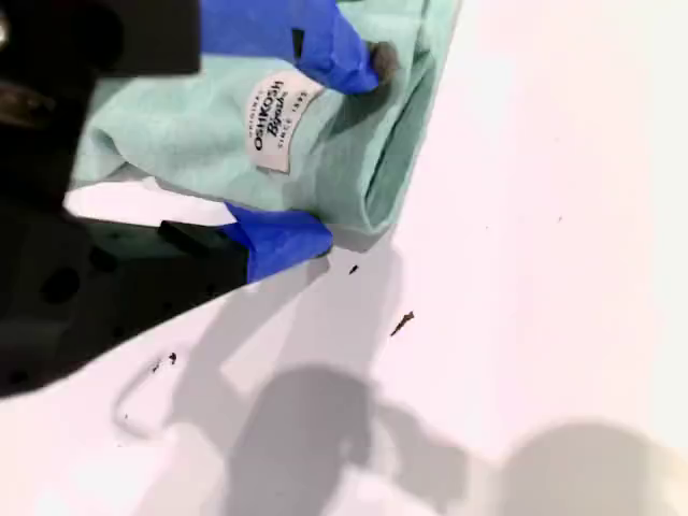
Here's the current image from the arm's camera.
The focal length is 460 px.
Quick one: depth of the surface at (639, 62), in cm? Around 10 centimetres.
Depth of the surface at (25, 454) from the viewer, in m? Around 0.16 metres.
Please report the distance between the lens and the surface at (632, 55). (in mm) Around 105 millimetres.
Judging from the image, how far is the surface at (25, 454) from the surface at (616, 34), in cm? Around 22 centimetres.
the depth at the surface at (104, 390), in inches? Around 6 inches.
